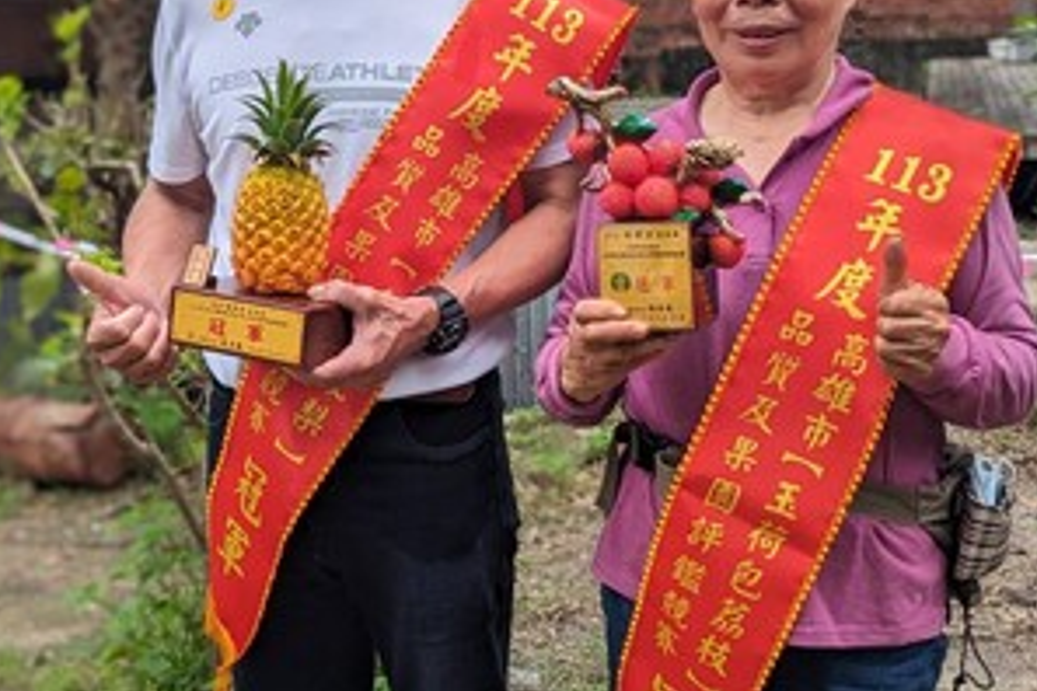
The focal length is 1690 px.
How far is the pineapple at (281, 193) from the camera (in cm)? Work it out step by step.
Edges: (282, 61), (282, 296)
Real span ≈ 30.1 cm
Span in the image = 296 - 61 = 235 px
Depth = focal length · real span / span in the image = 1690 · 30.1 / 235 = 216.5 cm
